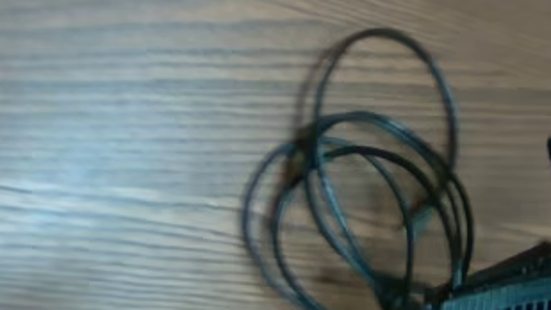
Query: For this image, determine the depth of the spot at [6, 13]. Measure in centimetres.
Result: 28.3 cm.
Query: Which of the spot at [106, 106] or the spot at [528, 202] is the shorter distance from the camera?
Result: The spot at [106, 106].
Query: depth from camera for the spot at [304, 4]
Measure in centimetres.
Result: 37.3 cm.
